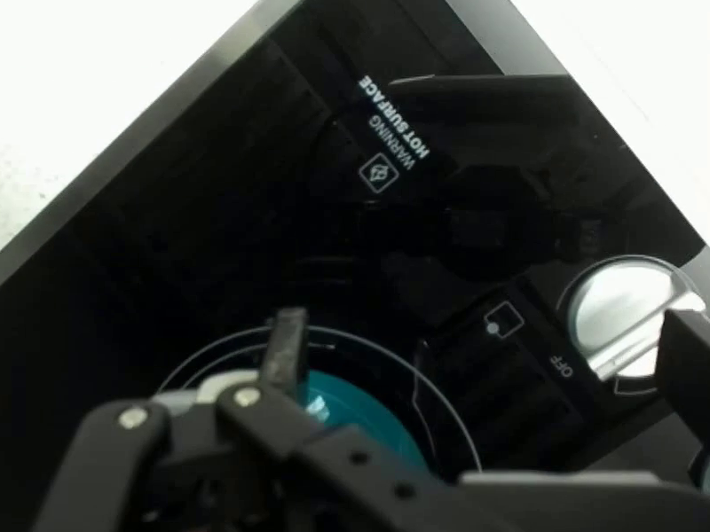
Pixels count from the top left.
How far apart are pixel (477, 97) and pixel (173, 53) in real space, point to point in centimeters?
About 11.0 centimeters.

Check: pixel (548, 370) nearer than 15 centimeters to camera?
No

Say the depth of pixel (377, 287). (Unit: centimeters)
The depth is 23.6 centimeters.

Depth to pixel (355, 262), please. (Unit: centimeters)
Pixel (355, 262) sits about 23.6 centimeters away.

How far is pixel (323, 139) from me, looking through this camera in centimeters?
It's roughly 22.8 centimeters from the lens.

